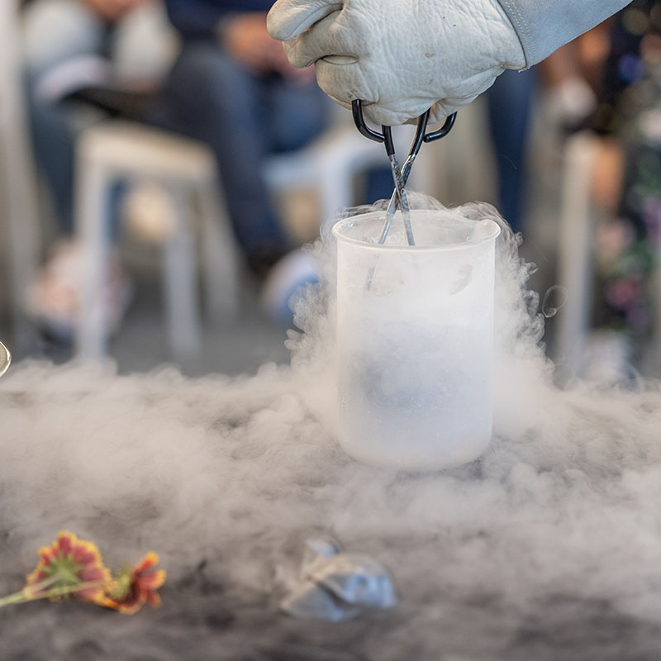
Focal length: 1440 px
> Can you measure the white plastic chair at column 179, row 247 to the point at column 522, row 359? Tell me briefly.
~1.54 m
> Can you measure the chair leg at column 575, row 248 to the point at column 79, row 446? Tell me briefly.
~1.41 m
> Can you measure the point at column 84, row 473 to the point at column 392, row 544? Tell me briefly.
~0.30 m
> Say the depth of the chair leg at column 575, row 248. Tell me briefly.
Roughly 2.58 m from the viewpoint.
